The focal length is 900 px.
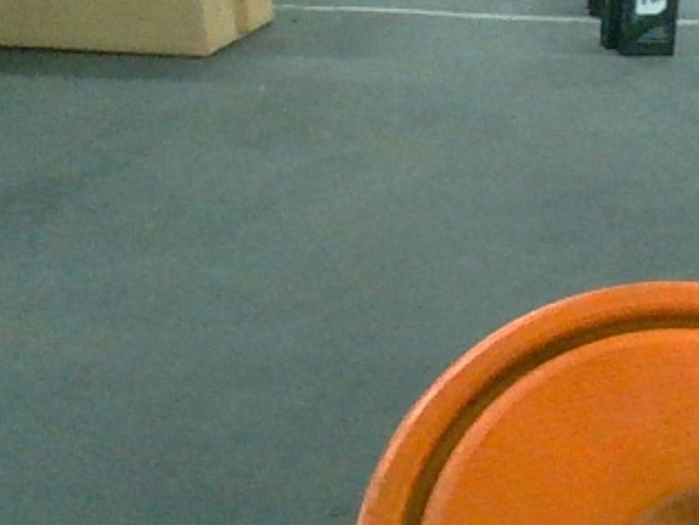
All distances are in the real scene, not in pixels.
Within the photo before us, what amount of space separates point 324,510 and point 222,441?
0.08m

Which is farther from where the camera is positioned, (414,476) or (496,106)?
(496,106)

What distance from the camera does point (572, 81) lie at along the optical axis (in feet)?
3.71

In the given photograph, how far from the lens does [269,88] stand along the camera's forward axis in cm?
112.4

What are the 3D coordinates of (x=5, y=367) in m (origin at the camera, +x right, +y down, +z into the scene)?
(-0.201, 0.064, 0.572)

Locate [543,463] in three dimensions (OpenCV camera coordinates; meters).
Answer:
(0.014, 0.014, 0.062)

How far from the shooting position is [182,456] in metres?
0.48

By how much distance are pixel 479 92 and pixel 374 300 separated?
53.3 centimetres

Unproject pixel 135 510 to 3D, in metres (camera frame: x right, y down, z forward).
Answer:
(-0.101, 0.119, 0.442)

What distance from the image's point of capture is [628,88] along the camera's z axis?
3.585 ft

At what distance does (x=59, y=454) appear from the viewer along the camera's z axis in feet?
1.60

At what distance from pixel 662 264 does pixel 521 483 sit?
643 millimetres

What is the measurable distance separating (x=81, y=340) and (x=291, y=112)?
0.50 metres

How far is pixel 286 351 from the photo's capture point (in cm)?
56.9

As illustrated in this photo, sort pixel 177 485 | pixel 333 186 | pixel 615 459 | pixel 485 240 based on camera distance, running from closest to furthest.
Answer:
pixel 615 459 < pixel 177 485 < pixel 485 240 < pixel 333 186

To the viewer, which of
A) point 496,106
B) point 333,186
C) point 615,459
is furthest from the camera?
point 496,106

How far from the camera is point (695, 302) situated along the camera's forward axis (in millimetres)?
62

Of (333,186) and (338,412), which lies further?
(333,186)

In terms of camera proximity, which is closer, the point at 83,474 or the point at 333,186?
the point at 83,474

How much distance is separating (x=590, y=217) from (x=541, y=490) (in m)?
0.71

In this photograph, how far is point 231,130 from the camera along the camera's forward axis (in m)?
0.98

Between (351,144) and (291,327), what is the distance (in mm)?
378

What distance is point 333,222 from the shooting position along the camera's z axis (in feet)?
2.48
